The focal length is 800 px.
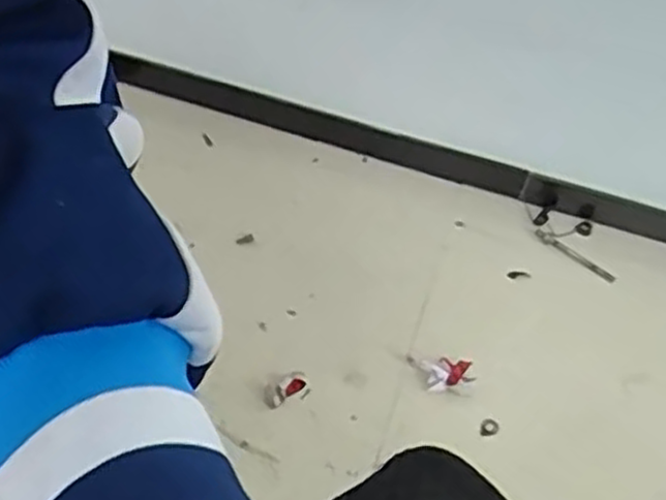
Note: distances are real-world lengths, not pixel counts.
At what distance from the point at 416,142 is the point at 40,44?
32.71 inches

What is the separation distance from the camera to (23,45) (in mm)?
247

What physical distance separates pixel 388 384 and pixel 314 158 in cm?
34.6

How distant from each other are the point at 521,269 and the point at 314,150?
0.317m

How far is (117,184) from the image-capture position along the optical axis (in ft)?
0.703

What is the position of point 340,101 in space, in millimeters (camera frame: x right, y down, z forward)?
(11, -206, 1109)

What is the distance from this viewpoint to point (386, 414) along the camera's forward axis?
888 millimetres

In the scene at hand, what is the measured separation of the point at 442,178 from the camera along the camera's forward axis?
1090mm

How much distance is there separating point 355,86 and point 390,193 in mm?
155

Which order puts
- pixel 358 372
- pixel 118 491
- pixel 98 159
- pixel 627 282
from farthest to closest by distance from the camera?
pixel 627 282
pixel 358 372
pixel 98 159
pixel 118 491

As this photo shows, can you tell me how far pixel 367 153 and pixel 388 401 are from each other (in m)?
0.363

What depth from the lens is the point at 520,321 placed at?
3.119ft

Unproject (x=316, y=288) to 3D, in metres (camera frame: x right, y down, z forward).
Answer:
(-0.019, 0.047, 0.962)

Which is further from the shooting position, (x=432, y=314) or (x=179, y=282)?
(x=432, y=314)

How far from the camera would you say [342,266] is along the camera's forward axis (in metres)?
0.994

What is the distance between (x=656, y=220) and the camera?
3.494 ft

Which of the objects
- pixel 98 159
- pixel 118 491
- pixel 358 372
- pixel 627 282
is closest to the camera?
pixel 118 491

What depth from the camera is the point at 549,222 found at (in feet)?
3.485

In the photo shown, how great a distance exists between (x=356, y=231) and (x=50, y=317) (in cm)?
85.1

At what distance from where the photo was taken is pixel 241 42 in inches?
44.17

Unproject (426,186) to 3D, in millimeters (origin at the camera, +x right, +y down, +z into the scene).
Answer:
(126, -86, 1084)

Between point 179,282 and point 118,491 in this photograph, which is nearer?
point 118,491

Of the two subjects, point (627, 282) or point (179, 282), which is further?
point (627, 282)
